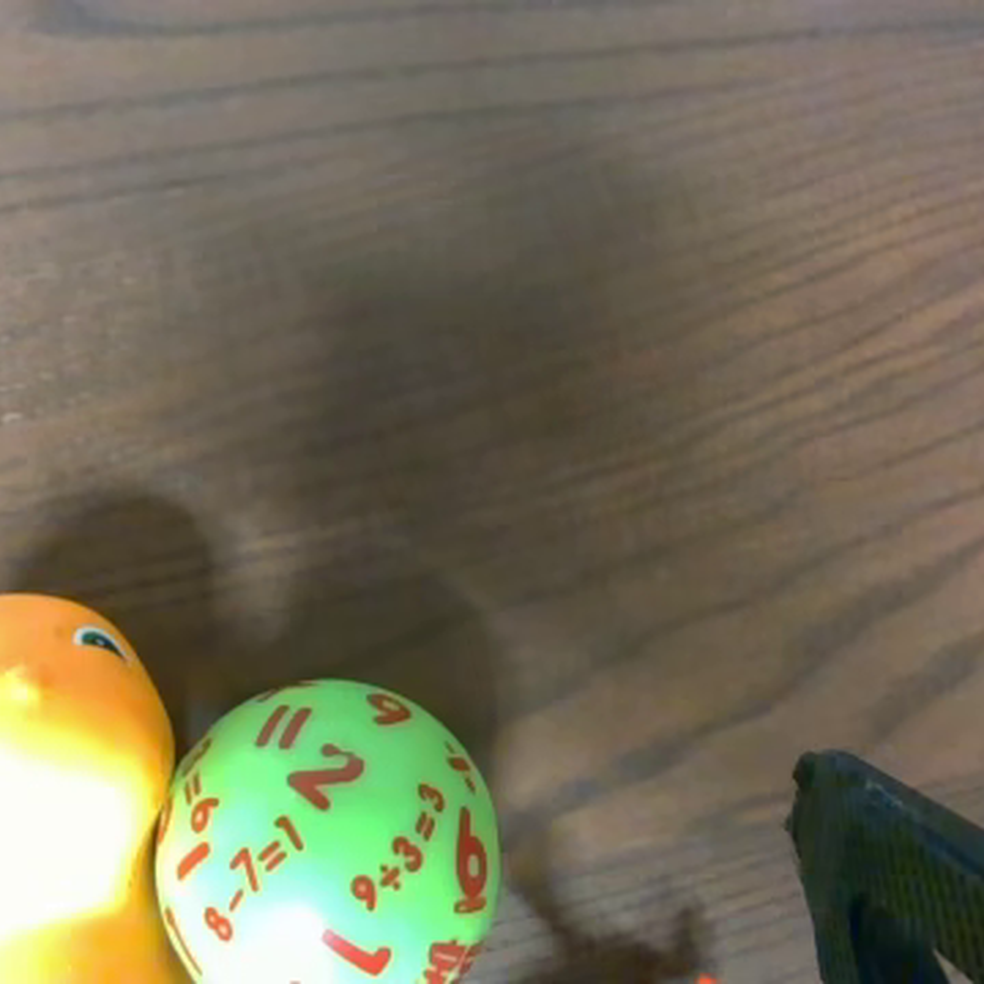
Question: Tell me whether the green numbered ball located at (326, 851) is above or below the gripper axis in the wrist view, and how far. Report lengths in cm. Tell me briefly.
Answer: 4.3 centimeters down.

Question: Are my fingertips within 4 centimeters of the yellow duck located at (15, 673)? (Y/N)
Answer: N.

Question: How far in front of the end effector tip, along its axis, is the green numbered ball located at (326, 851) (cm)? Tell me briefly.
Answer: 3.5 centimeters or so.

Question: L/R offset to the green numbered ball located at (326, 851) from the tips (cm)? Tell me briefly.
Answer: Should be 0.7 centimeters left.

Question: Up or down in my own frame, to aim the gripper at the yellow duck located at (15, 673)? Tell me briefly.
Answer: It's down.

